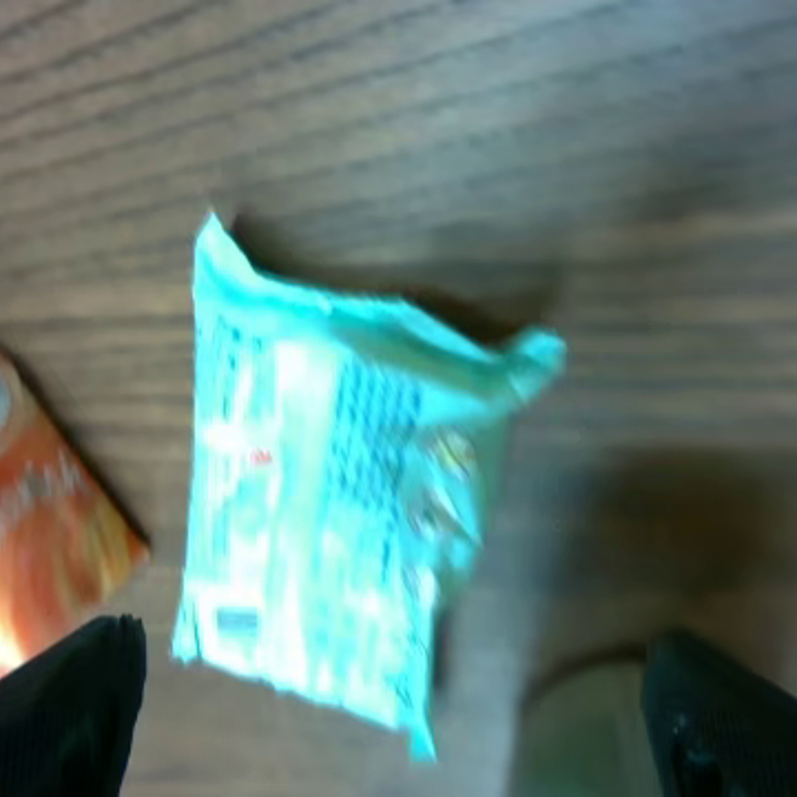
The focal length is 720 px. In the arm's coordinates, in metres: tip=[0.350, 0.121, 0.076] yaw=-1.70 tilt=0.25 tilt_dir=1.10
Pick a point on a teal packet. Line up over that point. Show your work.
Teal packet: pixel (357, 406)
Where the gripper would land: (458, 471)
Error right in the picture ≈ -0.022 m
Error up in the picture ≈ 0.013 m
Picture right, in the arm's axes = (cos(yaw), sin(yaw)) = (cos(-1.70), sin(-1.70)) = (-0.129, -0.992)
Picture up, in the arm's axes = (-sin(yaw), cos(yaw)) = (0.992, -0.129)
Move = error right · picture right + error up · picture up = -0.022 · (-0.129, -0.992) + 0.013 · (0.992, -0.129) = (0.016, 0.020) m
New position = tip + move = (0.350, 0.121) + (0.016, 0.020) = (0.366, 0.141) m
Length of the move = √(0.016² + 0.020²) = 0.026 m
Lined up to begin with (within 0.02 m)? 0.026 ≥ 0.02, so no
